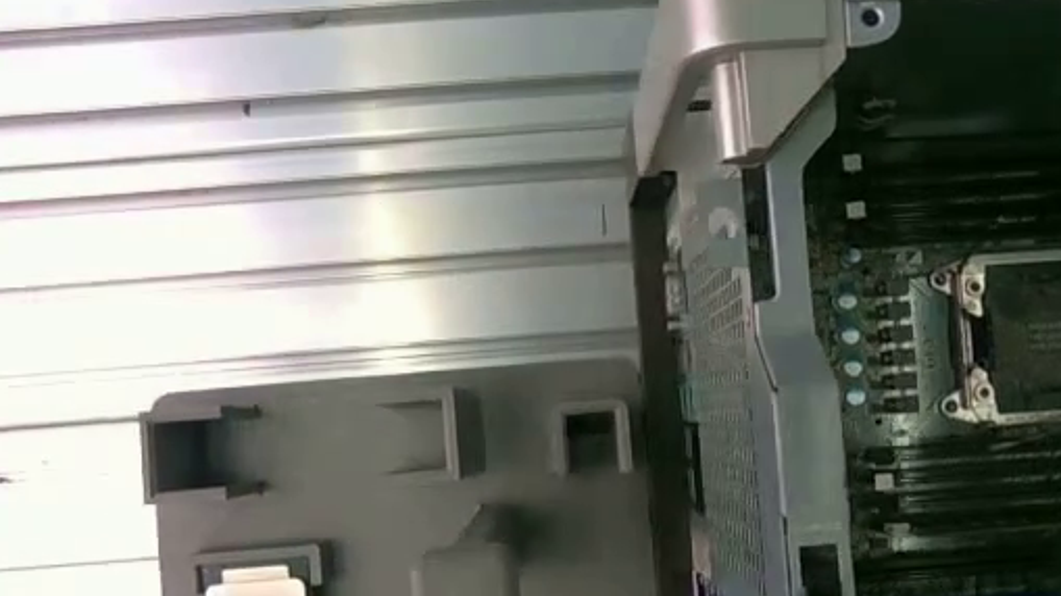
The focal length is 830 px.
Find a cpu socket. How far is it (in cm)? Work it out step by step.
Position in the image: (1055, 328)
Edges: (1046, 251), (1060, 415)
Size in pixels = √((1060 − 1046)² + (415 − 251)²) = 165 px
Physical size ≈ 7.3 cm
Distance from the camera = focal length × physical size / size in pixels = 830 × 7.3 / 165 = 36.7 cm
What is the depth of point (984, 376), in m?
0.361
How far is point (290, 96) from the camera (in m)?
0.375
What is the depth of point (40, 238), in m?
0.369
